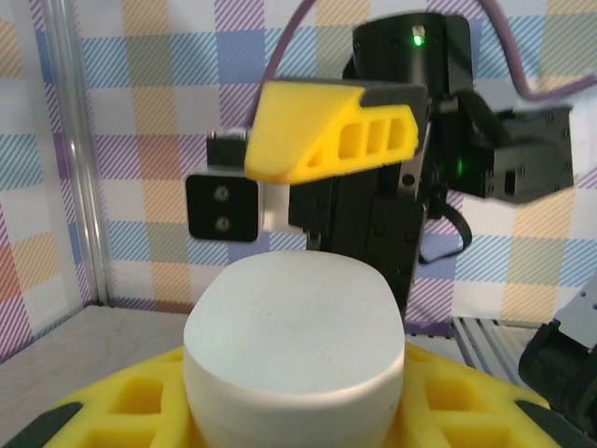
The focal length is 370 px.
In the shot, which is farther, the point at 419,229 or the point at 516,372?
the point at 516,372

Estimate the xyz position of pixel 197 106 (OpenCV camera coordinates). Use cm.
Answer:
(-17.9, -22.0, 68.0)

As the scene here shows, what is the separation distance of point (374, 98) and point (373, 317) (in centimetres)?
6.7

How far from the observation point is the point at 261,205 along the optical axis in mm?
205

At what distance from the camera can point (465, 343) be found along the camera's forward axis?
60.9cm

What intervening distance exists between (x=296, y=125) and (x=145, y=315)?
702 mm

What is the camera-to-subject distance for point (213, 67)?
0.657m

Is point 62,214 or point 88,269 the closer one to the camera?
point 62,214

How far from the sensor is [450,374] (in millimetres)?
68

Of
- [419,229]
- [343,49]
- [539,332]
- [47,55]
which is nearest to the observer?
[419,229]

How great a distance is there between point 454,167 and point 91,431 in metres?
0.248

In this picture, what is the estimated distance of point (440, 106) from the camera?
233 millimetres

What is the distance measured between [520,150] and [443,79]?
2.54 inches

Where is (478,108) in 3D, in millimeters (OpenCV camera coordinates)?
(117, -73, 229)

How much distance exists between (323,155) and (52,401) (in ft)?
1.863

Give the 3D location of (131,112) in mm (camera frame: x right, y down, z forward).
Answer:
(-312, -218, 704)

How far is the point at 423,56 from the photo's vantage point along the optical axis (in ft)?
0.702

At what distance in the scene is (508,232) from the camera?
0.642 m

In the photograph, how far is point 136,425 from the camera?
5.7 cm

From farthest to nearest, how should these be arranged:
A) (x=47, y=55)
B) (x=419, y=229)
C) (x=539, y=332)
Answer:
(x=47, y=55)
(x=539, y=332)
(x=419, y=229)

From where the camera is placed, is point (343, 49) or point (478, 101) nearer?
point (478, 101)

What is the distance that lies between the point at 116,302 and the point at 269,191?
2.461 ft

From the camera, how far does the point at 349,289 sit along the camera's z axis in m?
0.078
